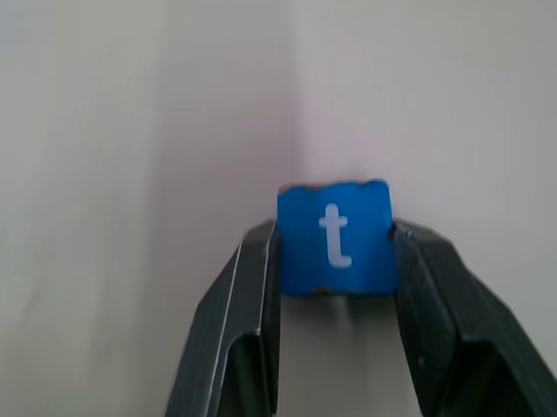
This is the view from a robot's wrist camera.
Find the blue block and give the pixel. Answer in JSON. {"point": [335, 237]}
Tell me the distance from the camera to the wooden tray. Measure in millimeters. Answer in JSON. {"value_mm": null}
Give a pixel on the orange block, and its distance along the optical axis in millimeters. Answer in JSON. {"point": null, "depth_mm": null}
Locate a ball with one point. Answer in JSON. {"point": null}
